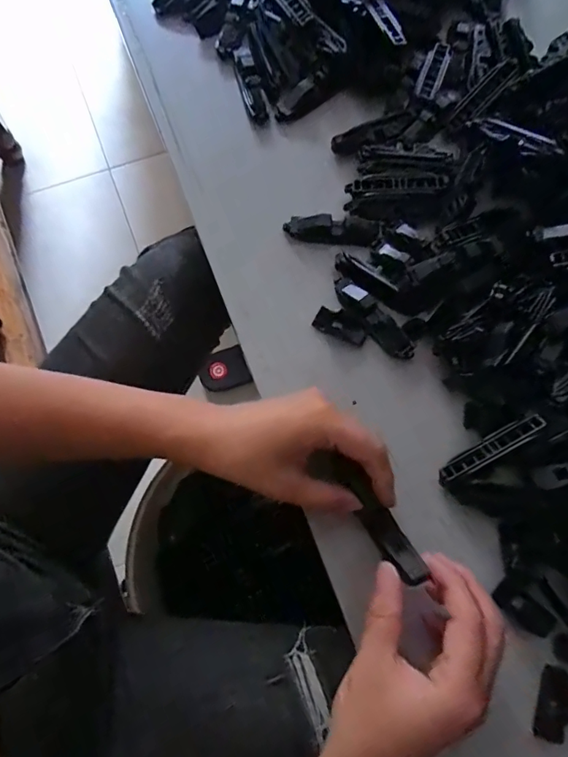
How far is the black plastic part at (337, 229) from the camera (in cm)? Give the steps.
Edge pixels: (283, 226), (379, 232)
True size ≈ 7.7 cm
Size in pixels = √((379 − 283)² + (232 − 226)²) = 96 px
Focal length ≈ 470 px
Distance from the camera = focal length × true size ÷ size in pixels = 470 × 7.7 ÷ 96 = 37.7 cm
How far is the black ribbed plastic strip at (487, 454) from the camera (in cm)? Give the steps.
Edge pixels: (439, 480), (544, 418)
True size ≈ 8.2 cm
Size in pixels = √((544 − 439)² + (480 − 418)²) = 122 px
Distance from the camera = focal length × true size ÷ size in pixels = 470 × 8.2 ÷ 122 = 31.6 cm
